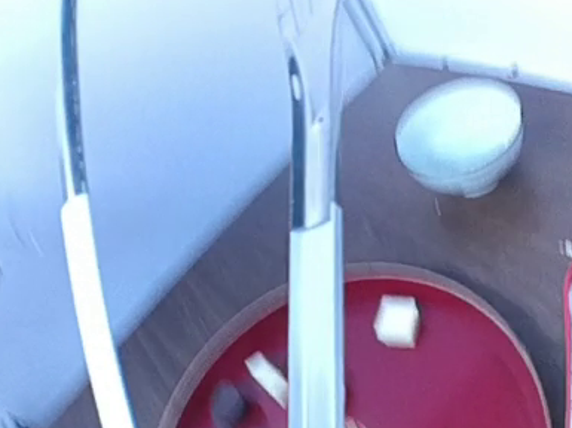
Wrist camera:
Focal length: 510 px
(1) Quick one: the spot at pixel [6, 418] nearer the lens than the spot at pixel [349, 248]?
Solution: no
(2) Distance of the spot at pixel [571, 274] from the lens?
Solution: By my estimate, the spot at pixel [571, 274] is 261 mm from the camera.
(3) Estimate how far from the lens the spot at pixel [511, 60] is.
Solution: The depth at the spot at pixel [511, 60] is 518 mm.
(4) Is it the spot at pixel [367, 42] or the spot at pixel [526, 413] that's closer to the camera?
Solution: Of the spot at pixel [367, 42] and the spot at pixel [526, 413], the one in front from the camera's view is the spot at pixel [526, 413].
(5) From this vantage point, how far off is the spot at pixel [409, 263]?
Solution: From the lens, the spot at pixel [409, 263] is about 407 mm away.
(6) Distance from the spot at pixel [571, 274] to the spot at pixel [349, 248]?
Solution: In the real scene, the spot at pixel [349, 248] and the spot at pixel [571, 274] are separated by 223 mm, point to point.
